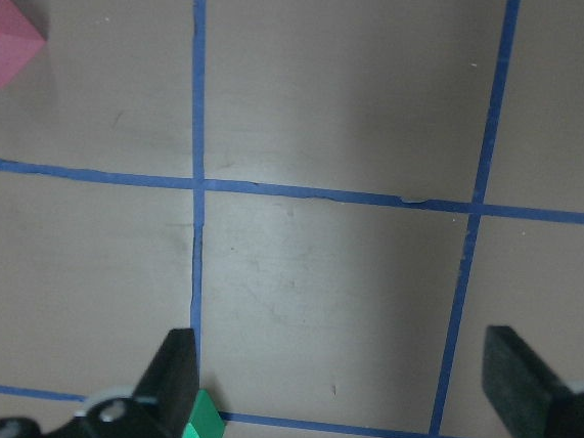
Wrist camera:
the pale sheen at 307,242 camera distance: 43.9 cm
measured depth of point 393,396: 47.2 cm
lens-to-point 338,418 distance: 48.4 cm
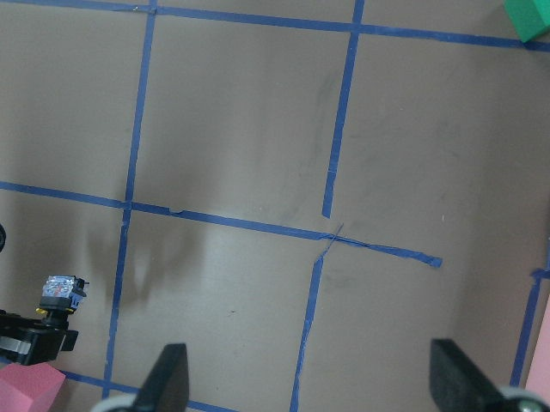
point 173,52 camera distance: 47.6 cm
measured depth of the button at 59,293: 38.0 cm
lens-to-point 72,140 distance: 50.1 cm
